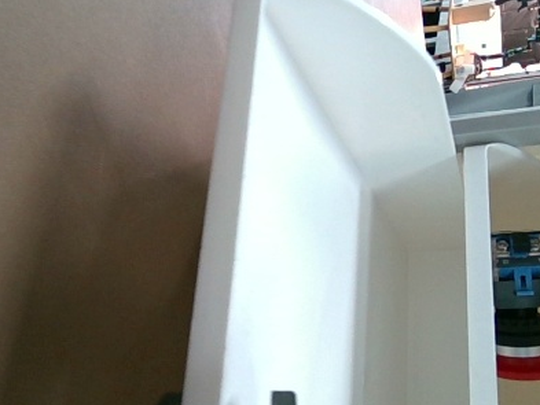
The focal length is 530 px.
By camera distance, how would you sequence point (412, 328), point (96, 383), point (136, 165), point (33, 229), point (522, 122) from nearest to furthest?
point (33, 229) < point (96, 383) < point (136, 165) < point (522, 122) < point (412, 328)

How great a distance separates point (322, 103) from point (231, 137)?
10.7 centimetres

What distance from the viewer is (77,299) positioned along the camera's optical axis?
219 mm

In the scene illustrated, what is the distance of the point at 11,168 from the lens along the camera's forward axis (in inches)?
7.63

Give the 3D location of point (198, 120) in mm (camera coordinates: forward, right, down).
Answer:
(319, -43, -49)

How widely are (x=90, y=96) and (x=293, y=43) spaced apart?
0.09 m

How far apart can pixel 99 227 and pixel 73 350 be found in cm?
5.4

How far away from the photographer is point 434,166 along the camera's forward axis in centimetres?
30.4

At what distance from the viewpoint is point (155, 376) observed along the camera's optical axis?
265 mm

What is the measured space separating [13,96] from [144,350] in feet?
0.44

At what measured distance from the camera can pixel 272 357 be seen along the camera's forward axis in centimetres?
19.7

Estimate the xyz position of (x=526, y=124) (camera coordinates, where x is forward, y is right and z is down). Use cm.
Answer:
(29.2, 14.0, -4.2)

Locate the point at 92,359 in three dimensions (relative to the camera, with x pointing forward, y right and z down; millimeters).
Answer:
(225, -76, 68)

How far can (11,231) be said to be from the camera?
19.2cm

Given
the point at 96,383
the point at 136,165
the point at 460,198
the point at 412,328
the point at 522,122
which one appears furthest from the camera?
the point at 412,328

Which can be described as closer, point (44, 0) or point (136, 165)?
point (44, 0)

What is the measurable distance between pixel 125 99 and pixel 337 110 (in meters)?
0.10

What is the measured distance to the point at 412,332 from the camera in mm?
360

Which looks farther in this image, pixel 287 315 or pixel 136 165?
pixel 136 165

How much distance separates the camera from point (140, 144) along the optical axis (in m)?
0.27

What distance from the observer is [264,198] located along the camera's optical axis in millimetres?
204

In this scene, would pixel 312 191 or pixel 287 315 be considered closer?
pixel 287 315

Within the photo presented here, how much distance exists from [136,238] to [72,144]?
0.06m
